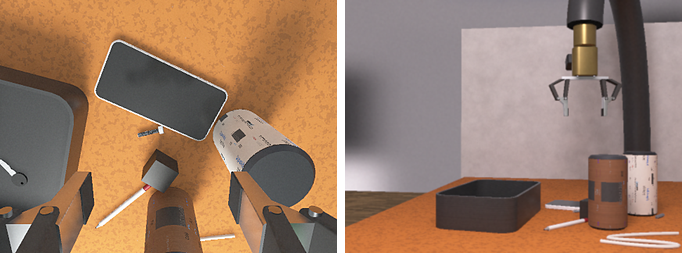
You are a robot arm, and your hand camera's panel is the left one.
The phone at pixel (159, 90) sits 29.6 centimeters from the camera.
Between the can at pixel (264, 156) and the key at pixel (15, 175), the one lying at greater depth is the key.
For pixel (94, 235) versus the bolt at pixel (151, 131), closer to the camera is the bolt at pixel (151, 131).
The distance between the lens and the pen at pixel (123, 205) is 34.9 centimeters.
Between pixel (29, 171) and pixel (242, 23), the one more in the foreground is pixel (242, 23).
